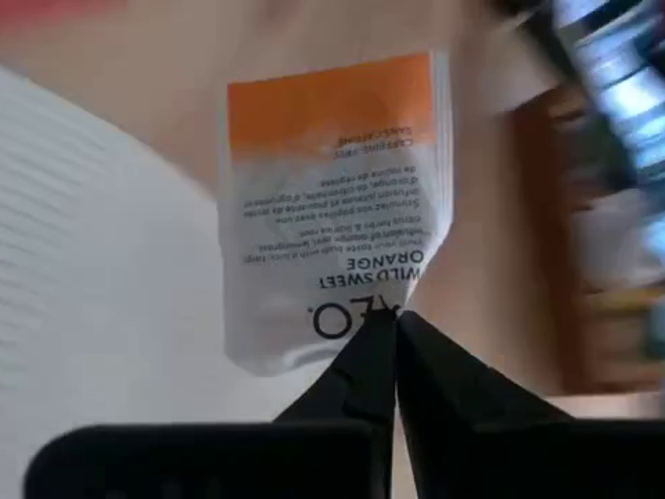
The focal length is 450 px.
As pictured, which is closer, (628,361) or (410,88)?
(410,88)

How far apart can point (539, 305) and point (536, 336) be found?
0.026 meters

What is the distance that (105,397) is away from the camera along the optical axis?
14.7 centimetres

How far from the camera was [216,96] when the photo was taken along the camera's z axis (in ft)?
0.679

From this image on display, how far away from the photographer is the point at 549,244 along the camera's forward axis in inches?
13.70

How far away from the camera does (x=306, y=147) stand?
117mm

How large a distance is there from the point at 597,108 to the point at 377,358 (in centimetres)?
38.5

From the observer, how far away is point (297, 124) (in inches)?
4.65

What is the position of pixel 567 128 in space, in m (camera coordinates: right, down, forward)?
(0.193, -0.100, 0.358)

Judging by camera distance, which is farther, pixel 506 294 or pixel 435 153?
pixel 506 294

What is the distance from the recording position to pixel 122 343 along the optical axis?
6.03 inches

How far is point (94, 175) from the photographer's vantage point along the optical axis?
163 mm

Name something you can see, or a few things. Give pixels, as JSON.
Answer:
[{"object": "orange band", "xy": [333, 107]}]

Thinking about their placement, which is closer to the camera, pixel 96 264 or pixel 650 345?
pixel 96 264

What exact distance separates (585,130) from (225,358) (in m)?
0.339

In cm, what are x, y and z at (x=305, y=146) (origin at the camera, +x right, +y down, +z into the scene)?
(-0.7, -2.7, 11.7)

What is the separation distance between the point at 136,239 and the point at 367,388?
12.6 centimetres

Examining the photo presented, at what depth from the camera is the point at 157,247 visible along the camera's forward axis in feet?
0.555
